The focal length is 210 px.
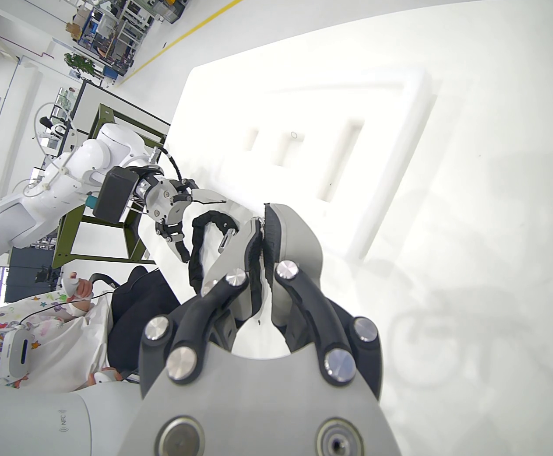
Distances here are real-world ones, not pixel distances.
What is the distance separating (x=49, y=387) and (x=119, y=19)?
6.374 metres

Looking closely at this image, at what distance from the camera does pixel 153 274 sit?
793 mm

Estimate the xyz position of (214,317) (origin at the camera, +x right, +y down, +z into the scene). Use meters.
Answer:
(-0.022, 0.030, 0.070)

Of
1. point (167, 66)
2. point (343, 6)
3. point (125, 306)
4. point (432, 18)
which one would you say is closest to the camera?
point (432, 18)

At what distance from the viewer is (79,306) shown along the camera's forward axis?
0.769 m

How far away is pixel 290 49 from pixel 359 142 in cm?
27.7

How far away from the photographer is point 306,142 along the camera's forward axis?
0.900ft

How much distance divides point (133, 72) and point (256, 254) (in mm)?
6186

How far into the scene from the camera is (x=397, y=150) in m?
0.211

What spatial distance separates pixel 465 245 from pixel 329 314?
7.68 inches

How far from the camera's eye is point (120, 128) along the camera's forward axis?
0.350m

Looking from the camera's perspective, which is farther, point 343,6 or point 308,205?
point 343,6

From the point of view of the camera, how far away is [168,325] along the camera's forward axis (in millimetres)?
68

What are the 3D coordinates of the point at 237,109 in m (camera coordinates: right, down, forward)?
(-0.077, -0.223, 0.379)

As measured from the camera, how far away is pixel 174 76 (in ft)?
8.348

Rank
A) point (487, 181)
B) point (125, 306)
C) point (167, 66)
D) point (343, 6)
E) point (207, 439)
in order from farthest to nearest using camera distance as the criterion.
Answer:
1. point (167, 66)
2. point (343, 6)
3. point (125, 306)
4. point (487, 181)
5. point (207, 439)

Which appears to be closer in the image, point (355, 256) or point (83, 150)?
point (355, 256)

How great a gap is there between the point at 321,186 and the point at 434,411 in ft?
0.812

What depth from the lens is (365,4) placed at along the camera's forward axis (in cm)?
94.8

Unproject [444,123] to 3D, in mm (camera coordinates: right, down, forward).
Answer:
(172, -107, 206)

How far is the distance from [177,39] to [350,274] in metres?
4.127

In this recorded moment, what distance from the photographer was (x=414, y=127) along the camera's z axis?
0.696 ft

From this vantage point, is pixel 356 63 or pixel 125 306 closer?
pixel 356 63
